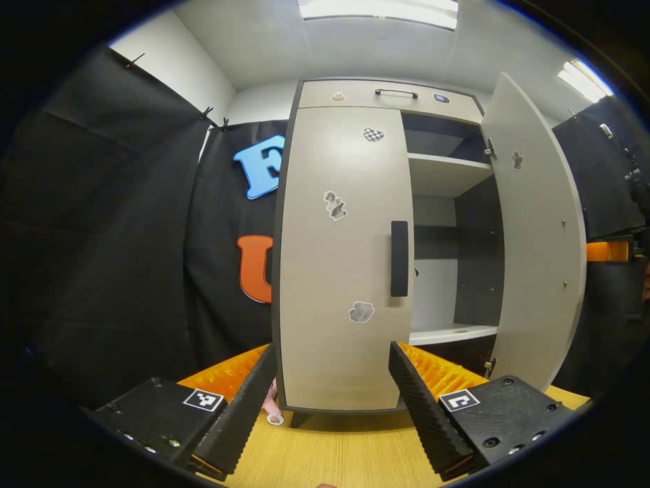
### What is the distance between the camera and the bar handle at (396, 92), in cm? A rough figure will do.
42 cm

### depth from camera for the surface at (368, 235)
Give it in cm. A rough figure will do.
38 cm

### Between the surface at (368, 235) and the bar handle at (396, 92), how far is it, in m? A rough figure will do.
0.43 m

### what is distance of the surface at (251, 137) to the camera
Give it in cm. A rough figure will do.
94 cm

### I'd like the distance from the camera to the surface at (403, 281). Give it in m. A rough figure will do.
0.33 m

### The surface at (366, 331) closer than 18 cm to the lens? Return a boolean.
False

